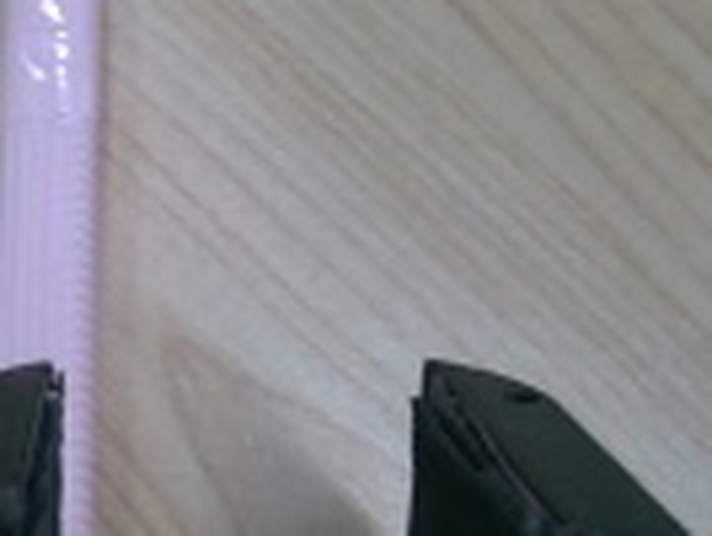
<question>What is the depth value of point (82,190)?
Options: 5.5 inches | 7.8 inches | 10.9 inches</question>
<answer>5.5 inches</answer>
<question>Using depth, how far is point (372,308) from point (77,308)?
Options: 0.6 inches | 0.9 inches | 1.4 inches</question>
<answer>1.4 inches</answer>
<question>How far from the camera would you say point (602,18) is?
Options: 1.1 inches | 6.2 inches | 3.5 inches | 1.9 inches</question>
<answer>6.2 inches</answer>
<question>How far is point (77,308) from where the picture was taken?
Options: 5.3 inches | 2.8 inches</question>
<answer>5.3 inches</answer>
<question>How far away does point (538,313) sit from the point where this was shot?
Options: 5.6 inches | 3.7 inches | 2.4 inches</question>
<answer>5.6 inches</answer>
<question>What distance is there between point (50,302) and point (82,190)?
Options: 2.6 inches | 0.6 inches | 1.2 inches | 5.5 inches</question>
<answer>0.6 inches</answer>
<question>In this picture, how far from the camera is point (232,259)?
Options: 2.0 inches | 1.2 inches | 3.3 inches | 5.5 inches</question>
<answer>5.5 inches</answer>
